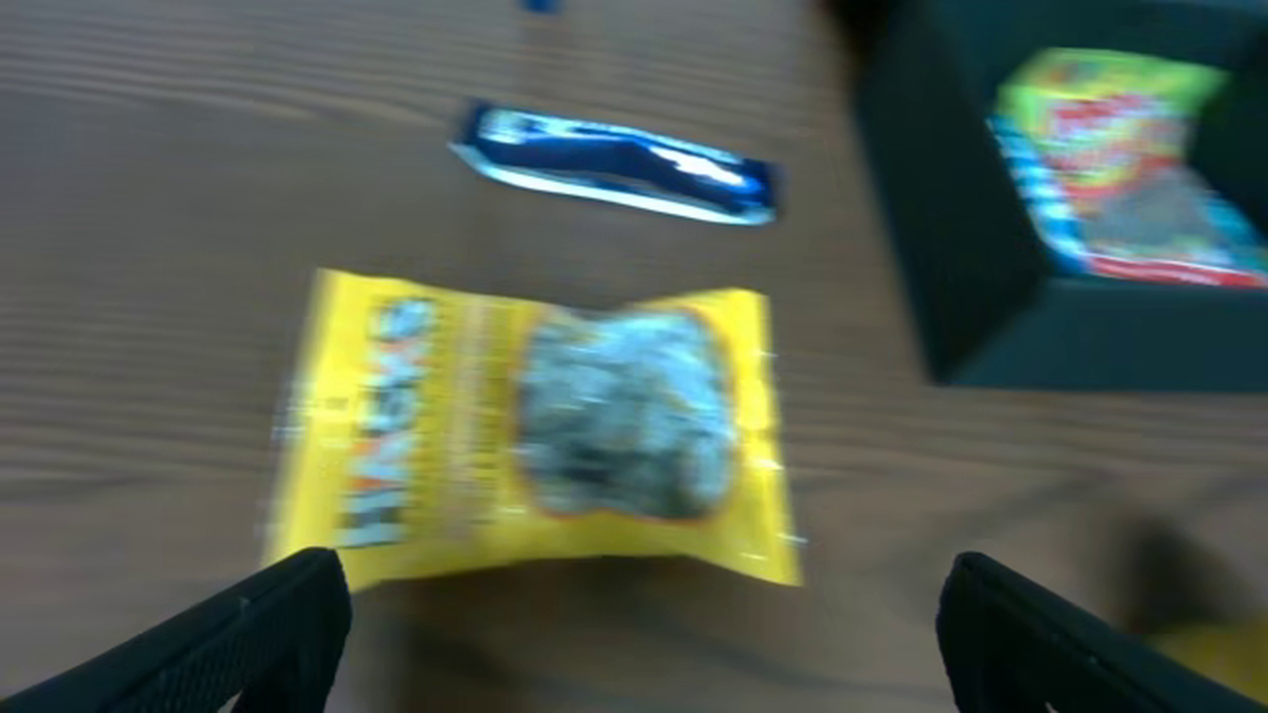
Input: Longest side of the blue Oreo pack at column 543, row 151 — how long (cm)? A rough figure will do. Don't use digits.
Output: fifteen centimetres
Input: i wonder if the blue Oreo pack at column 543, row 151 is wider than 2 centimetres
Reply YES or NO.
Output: YES
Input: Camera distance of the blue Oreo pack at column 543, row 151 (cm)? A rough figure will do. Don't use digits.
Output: twenty-nine centimetres
